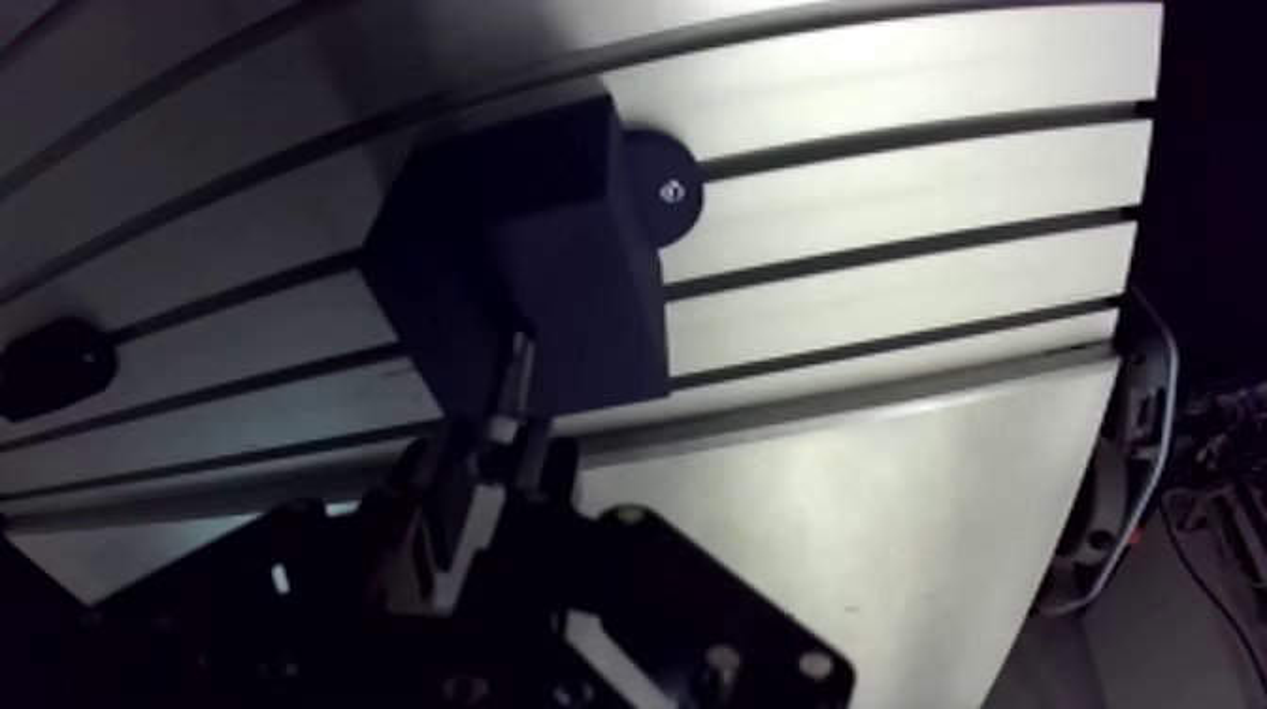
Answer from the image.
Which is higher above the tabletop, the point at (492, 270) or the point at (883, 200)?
the point at (492, 270)
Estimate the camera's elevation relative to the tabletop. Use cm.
roughly 22.8 cm
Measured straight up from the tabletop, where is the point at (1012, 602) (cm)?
roughly 1.6 cm
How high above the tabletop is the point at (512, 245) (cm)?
roughly 6.9 cm
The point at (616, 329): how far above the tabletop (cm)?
roughly 7.0 cm
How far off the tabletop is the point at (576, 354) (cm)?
roughly 7.0 cm
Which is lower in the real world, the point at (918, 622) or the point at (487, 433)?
the point at (918, 622)
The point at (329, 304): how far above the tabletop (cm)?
roughly 0.0 cm
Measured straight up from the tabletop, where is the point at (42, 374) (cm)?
roughly 1.8 cm
